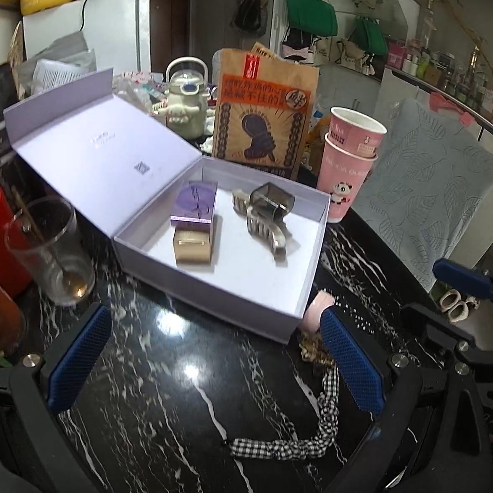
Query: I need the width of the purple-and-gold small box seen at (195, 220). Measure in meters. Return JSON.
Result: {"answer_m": 0.051}
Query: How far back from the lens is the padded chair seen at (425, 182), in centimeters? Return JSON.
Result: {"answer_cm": 62.6}
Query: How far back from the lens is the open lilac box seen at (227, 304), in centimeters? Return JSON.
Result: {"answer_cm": 25.4}
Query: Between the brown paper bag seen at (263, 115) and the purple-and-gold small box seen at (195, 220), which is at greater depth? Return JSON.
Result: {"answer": "brown paper bag"}
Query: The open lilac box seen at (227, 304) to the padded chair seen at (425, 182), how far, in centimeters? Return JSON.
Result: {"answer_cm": 81.1}
